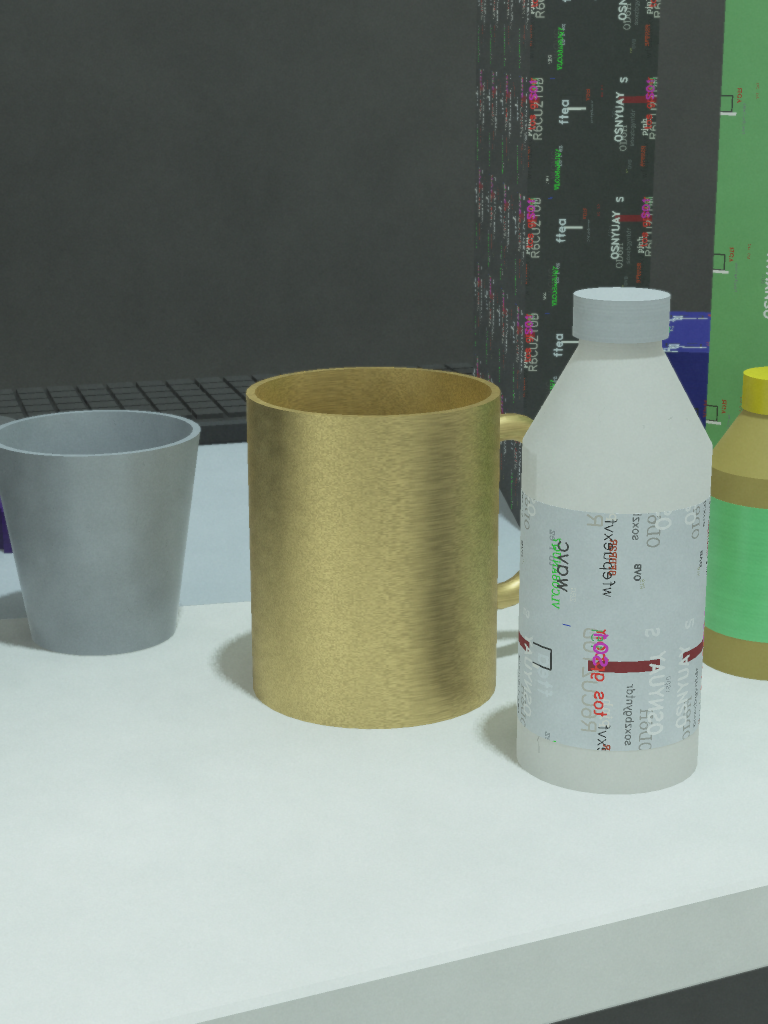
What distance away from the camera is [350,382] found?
0.671m

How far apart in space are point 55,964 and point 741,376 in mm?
380

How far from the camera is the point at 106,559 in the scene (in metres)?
0.672

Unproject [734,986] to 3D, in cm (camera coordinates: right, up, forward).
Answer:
(32.9, -44.5, 165.3)

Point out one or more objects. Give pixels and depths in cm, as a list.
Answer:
- mug (376,543): 59.7 cm
- bottle (613,559): 54.2 cm

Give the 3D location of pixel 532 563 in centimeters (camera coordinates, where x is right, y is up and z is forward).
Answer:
(4.7, -1.6, 56.0)

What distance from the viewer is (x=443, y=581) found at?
0.608 meters

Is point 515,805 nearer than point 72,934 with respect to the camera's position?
No

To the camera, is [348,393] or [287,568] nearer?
[287,568]

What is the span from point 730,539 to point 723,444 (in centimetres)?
3.6

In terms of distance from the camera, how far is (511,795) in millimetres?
562

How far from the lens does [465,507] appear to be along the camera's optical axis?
608mm

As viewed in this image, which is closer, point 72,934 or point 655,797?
point 72,934

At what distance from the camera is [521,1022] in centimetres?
48.1

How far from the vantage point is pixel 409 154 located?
4.833 ft

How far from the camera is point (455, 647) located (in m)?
0.618

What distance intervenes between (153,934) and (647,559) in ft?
0.612

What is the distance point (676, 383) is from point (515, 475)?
323mm
